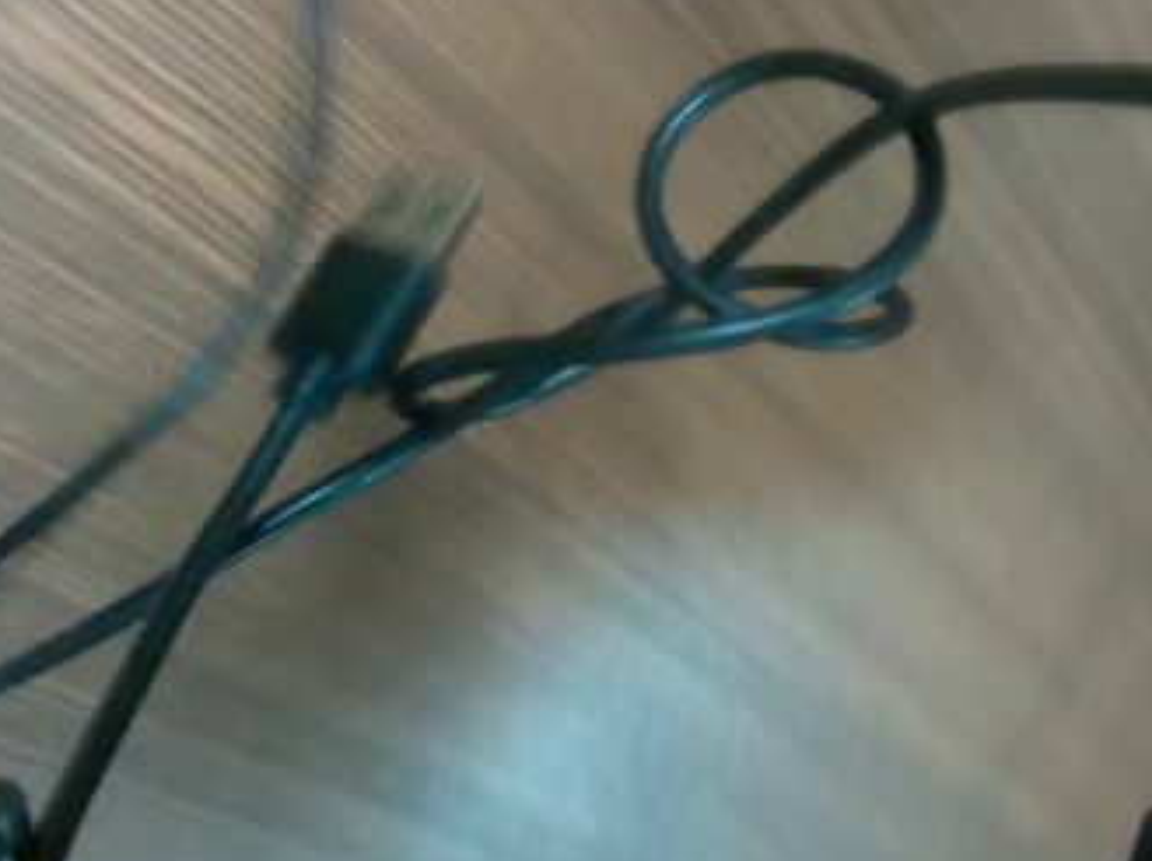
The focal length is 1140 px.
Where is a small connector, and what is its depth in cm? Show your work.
Position in the image: (365, 299)
Edge pixels: (326, 248), (428, 309)
Size in pixels = √((428 - 326)² + (309 - 248)²) = 119 px
Real size ≈ 2.4 cm
Depth = focal length × real size / size in pixels = 1140 × 2.4 / 119 = 23.0 cm
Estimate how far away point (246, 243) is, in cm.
21.3
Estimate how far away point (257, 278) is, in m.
0.216
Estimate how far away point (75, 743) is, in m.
0.212
